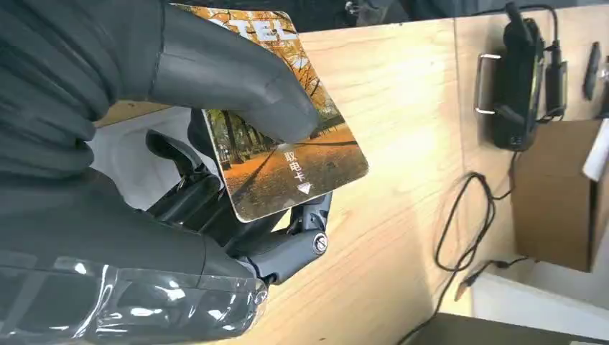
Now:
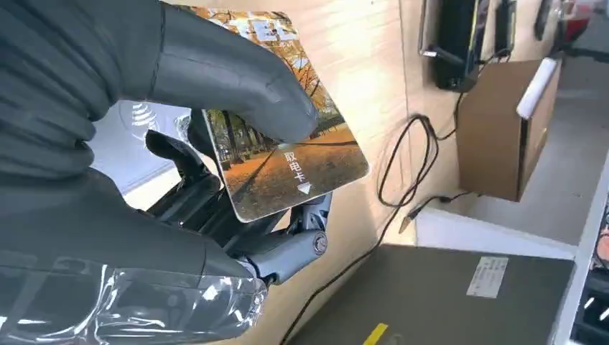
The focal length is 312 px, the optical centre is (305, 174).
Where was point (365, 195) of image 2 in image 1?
[421, 257]
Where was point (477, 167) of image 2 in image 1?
[537, 231]
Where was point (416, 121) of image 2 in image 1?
[473, 179]
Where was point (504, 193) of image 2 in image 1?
[571, 262]
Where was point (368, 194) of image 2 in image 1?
[425, 256]
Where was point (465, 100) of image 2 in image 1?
[519, 159]
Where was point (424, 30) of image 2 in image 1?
[480, 90]
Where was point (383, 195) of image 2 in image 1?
[439, 257]
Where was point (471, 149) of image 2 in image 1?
[529, 211]
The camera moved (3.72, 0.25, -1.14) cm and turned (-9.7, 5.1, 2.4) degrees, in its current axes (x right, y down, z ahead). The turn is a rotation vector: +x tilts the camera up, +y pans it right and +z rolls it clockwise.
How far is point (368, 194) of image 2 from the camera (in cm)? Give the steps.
In image 1: (425, 256)
Lens distortion: small
Without the rotation = (425, 256) rotated by (9.7, -5.1, -2.4) degrees = (393, 196)
Disparity in x = 393 - 368 = 25 px
Pixels from centre = 393 - 305 = 88 px
Depth = (focal length × move right - pixels from centre × move ahead) / disparity = (312 × 3.72 - 88 × (-1.14)) / 25 = (1160.64 - (-100.32)) / 25 = 1260.96 / 25 = 50.4 cm
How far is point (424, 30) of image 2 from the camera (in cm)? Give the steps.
In image 1: (480, 90)
Lens distortion: small
Without the rotation = (480, 90) rotated by (9.7, -5.1, -2.4) degrees = (450, 28)
Disparity in x = 450 - 424 = 26 px
Pixels from centre = 450 - 305 = 145 px
Depth = (focal length × move right - pixels from centre × move ahead) / disparity = (312 × 3.72 - 145 × (-1.14)) / 26 = (1160.64 - (-165.3)) / 26 = 1325.94 / 26 = 51.0 cm
